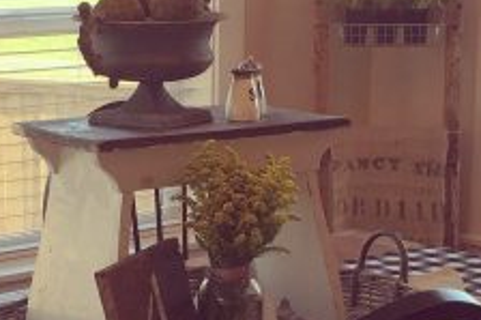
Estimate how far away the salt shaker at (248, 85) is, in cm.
210.0
